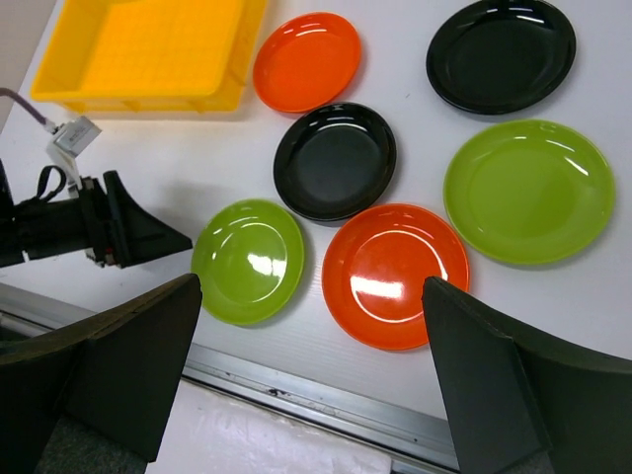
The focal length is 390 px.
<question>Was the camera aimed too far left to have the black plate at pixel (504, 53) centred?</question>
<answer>yes</answer>
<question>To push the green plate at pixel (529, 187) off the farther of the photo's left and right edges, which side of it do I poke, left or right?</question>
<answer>right</answer>
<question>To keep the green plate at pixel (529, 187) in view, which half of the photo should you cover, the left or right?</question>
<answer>left</answer>
